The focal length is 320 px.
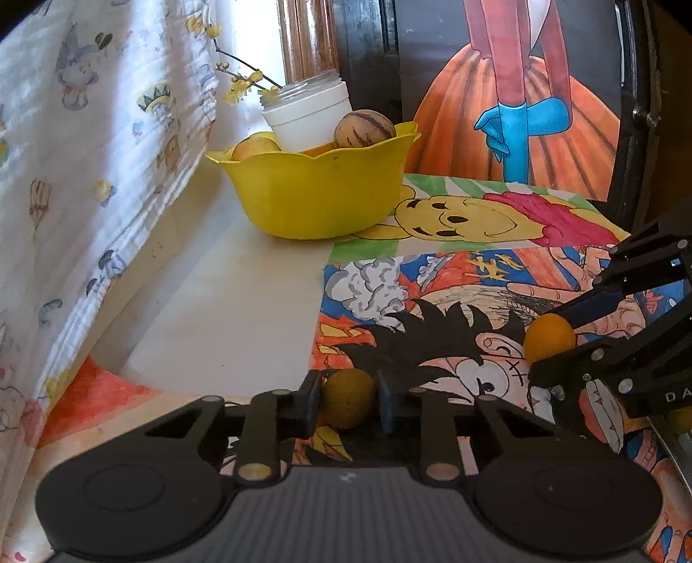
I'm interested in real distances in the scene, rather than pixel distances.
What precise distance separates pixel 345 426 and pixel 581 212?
0.432 metres

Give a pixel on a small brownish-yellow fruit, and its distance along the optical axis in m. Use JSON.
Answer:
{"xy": [348, 396], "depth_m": 0.138}

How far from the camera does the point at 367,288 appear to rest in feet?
0.782

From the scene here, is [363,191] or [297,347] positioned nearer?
[297,347]

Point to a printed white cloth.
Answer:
[78, 165]

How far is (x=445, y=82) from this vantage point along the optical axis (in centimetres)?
52.3

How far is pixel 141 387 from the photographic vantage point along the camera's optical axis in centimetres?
17.1

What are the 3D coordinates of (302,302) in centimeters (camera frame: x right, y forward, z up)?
(-3.4, 23.6, -0.1)

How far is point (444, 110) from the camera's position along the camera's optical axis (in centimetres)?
56.2

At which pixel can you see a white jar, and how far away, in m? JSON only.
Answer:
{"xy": [307, 113], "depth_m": 0.237}

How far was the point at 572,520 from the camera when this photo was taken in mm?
36

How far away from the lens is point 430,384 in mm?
167

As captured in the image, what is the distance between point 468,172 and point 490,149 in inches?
2.97

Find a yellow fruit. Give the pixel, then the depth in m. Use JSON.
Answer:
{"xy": [253, 147], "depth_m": 0.272}

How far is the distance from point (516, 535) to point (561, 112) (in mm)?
820

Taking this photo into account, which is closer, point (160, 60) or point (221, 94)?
point (160, 60)

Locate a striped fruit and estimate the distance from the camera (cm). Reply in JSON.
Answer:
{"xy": [364, 130], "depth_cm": 22.6}

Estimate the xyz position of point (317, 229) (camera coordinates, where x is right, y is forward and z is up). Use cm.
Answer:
(-2.8, 28.6, 6.4)

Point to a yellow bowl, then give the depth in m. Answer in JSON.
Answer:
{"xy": [320, 195], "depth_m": 0.256}

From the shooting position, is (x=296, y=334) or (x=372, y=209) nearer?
(x=296, y=334)

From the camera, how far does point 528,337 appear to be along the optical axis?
16.7cm

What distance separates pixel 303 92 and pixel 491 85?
1.706 feet

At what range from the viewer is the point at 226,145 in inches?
12.02
